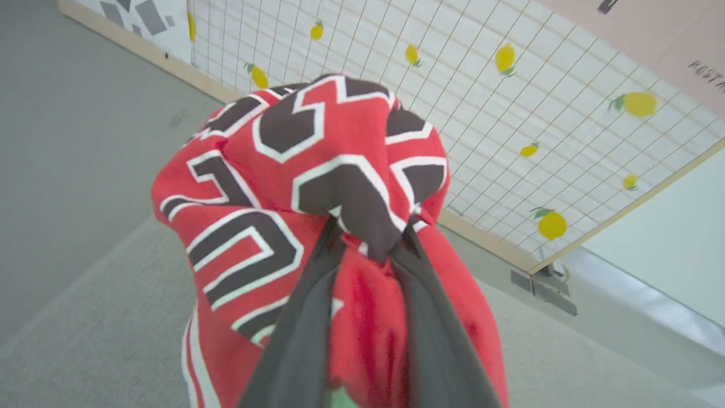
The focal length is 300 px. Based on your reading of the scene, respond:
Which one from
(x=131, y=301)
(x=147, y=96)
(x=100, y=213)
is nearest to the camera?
(x=131, y=301)

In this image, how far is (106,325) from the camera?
23.5cm

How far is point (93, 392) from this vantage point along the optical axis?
8.06 inches

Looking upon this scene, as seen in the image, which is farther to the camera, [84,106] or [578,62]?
[84,106]

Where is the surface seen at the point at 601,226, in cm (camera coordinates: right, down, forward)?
(63.1, 5.8, 78.7)

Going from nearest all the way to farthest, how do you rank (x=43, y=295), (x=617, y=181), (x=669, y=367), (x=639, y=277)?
1. (x=43, y=295)
2. (x=617, y=181)
3. (x=669, y=367)
4. (x=639, y=277)

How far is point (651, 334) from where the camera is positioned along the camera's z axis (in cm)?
102.5

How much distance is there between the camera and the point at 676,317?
110.7 centimetres

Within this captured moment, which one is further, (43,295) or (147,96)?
(147,96)

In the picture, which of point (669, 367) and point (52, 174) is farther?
point (669, 367)

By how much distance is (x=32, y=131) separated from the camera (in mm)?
669

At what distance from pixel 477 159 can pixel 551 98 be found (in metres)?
0.210

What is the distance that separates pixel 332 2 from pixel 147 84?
2.146ft

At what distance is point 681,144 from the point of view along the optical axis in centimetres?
60.8

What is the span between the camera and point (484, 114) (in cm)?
70.1

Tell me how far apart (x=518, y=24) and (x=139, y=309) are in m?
0.735

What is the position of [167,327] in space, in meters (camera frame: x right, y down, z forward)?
(-0.162, 0.103, 0.245)

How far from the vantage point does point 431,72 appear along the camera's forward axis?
26.62 inches

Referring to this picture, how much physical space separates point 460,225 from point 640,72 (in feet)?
1.794

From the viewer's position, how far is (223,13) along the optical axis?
735mm

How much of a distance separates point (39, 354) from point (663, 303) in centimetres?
165.8

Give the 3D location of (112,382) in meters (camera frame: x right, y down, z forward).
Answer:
(-0.184, 0.132, 0.212)

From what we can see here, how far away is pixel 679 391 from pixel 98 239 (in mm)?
1054
